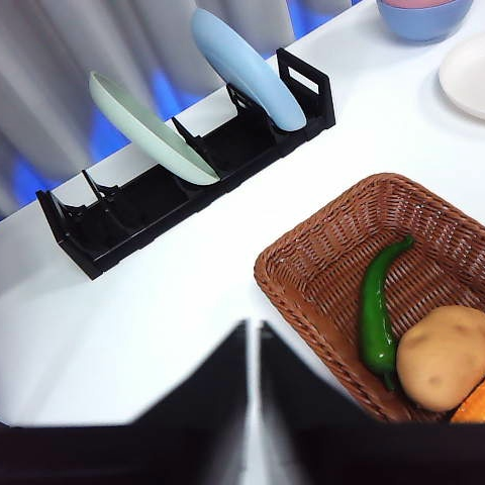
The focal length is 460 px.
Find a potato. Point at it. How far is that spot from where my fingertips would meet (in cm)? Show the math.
Where the fingertips would meet: at (253, 336), depth ≈ 13.3 cm
Potato: at (444, 358), depth ≈ 35.1 cm
Forward = object depth - fingertip depth = 35.1 - 13.3 = 21.8 cm
Right of the fingertips ≈ 14.5 cm
Down from the fingertips ≈ 6.1 cm
Total distance = sqrt(forward^2 + right^2 + down^2) = sqrt(21.8^2 + 14.5^2 + 6.1^2) = 26.9 cm
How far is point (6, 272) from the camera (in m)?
0.654
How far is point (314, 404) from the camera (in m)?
0.084
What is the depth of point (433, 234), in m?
0.466
